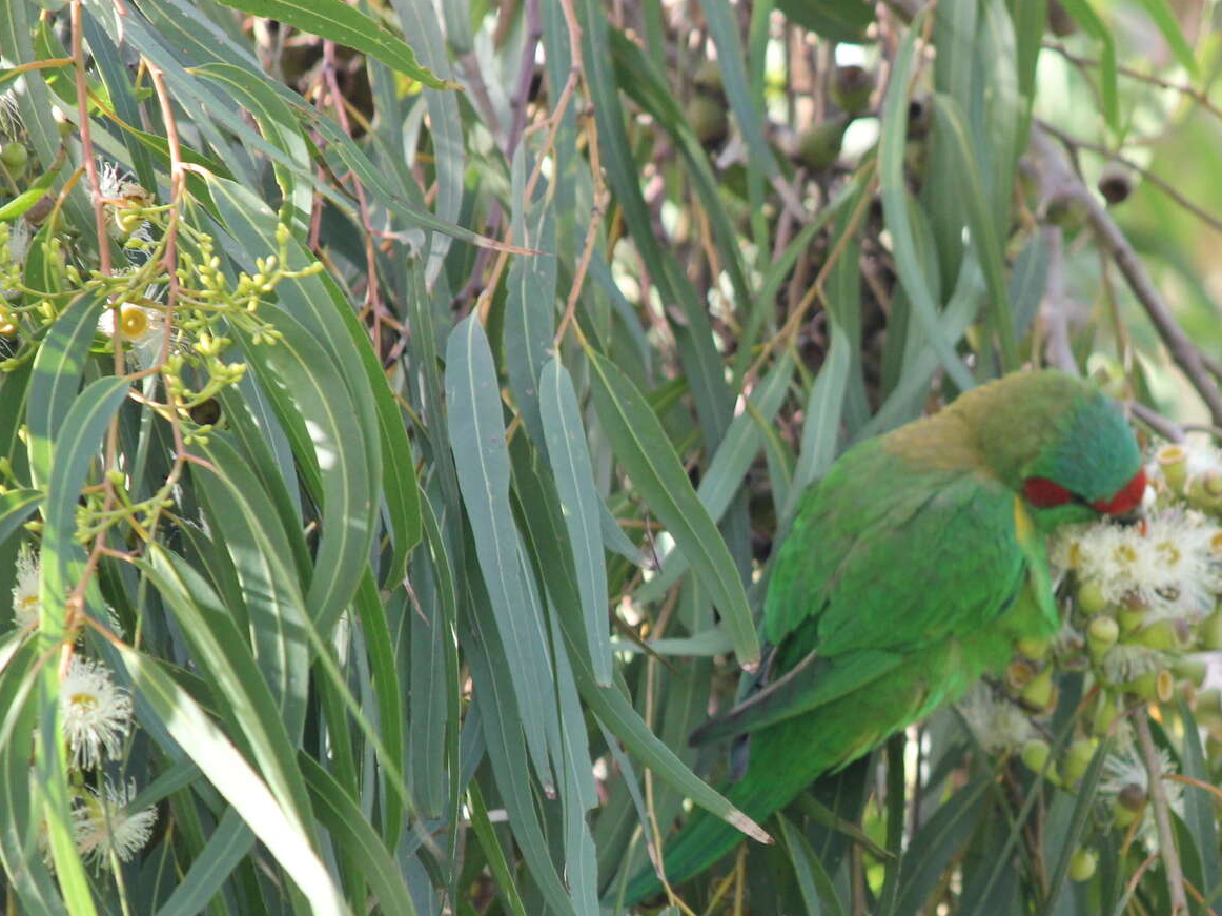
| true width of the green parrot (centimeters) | 7.6 |
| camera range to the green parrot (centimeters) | 71.8 |
